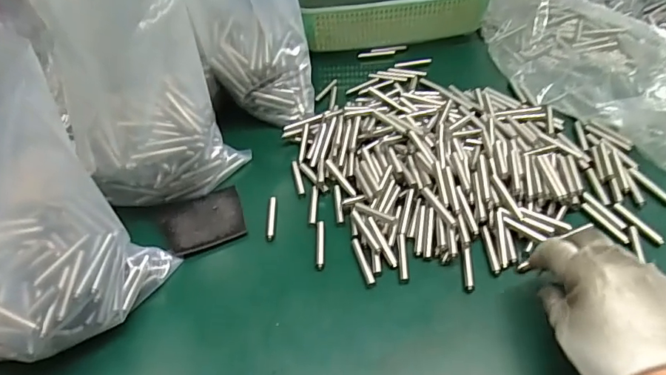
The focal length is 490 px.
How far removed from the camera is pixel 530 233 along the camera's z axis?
16.45 inches

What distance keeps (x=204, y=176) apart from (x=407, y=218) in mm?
196

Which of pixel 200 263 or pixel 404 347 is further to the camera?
pixel 200 263

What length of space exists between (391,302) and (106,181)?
27.0cm

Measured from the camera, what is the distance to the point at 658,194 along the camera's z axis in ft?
1.479

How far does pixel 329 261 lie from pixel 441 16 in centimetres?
38.8

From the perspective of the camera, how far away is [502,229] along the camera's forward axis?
418mm

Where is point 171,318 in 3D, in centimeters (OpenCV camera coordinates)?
(-13.1, 10.6, 39.4)

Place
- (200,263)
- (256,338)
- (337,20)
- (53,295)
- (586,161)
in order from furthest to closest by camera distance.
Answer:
(337,20) > (586,161) > (200,263) > (256,338) > (53,295)

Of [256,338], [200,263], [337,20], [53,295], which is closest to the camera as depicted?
[53,295]

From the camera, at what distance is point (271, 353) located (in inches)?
14.14

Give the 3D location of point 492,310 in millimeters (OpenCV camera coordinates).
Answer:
(121, 93, 373)

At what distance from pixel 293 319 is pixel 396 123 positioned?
235mm

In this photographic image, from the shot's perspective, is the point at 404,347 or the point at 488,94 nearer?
the point at 404,347

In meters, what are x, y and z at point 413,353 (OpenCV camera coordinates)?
(0.057, 0.118, 0.351)

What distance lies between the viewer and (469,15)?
649mm

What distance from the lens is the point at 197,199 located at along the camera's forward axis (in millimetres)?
478

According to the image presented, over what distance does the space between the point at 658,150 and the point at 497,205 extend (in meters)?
0.197

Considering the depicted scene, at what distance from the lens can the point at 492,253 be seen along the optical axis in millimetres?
411

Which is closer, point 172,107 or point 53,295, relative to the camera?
point 53,295

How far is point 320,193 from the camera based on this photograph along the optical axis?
1.557ft

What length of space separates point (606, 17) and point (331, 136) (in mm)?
352

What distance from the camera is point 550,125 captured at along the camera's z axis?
52.2cm
